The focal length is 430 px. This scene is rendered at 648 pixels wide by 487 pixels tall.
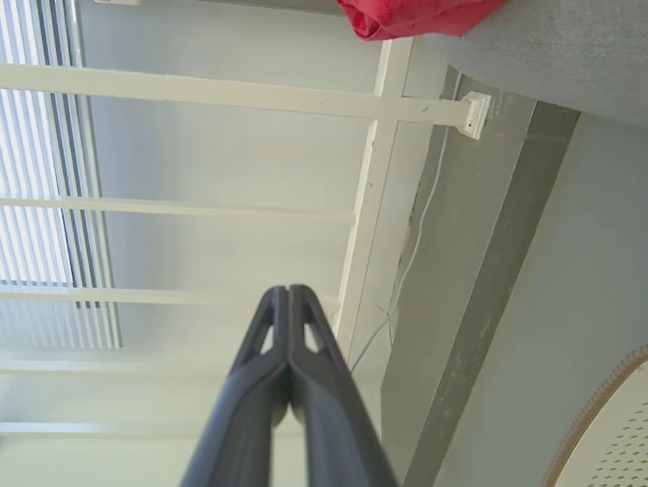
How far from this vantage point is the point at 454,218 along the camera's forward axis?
762mm

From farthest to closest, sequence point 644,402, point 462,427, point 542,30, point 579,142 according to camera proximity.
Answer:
1. point 462,427
2. point 579,142
3. point 644,402
4. point 542,30

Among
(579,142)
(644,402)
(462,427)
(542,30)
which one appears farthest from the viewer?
(462,427)

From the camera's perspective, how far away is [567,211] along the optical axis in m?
0.629

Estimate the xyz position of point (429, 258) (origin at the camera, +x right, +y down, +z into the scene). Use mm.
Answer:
(199, 31, 839)

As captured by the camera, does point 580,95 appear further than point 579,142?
No

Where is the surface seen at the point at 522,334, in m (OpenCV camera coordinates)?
(0.313, 0.145, 0.704)

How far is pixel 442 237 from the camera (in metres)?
0.799

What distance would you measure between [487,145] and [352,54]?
0.291 m

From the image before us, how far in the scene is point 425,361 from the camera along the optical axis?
0.880m

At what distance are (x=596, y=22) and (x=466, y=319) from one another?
0.701 metres

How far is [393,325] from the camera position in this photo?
0.982 metres

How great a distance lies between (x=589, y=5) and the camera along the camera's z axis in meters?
0.201

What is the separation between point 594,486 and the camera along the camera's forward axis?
0.481m

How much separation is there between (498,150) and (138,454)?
0.998m

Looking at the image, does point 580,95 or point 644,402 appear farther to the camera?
point 644,402

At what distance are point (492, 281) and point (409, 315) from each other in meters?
0.194

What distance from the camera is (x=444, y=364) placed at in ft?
2.927

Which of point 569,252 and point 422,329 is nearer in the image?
point 569,252

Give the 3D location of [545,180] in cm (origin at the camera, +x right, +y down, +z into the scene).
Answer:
(32.6, -9.2, 67.0)

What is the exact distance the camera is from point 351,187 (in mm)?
873

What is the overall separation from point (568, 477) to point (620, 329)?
7.41 inches

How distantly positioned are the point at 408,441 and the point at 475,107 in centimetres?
73.3
